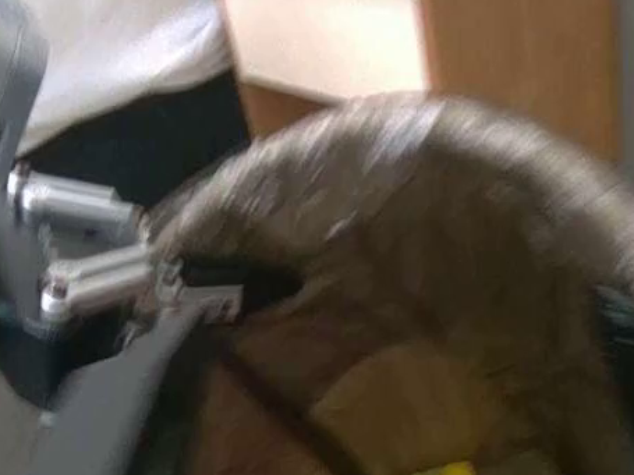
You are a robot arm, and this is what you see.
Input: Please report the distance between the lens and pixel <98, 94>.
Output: 79.7 cm.
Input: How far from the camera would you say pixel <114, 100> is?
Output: 80.7 cm.
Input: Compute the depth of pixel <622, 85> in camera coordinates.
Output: 88.2 cm.
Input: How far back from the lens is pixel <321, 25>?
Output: 69.5 cm.
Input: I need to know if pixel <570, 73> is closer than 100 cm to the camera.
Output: Yes.
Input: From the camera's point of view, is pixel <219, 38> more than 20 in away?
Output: Yes.
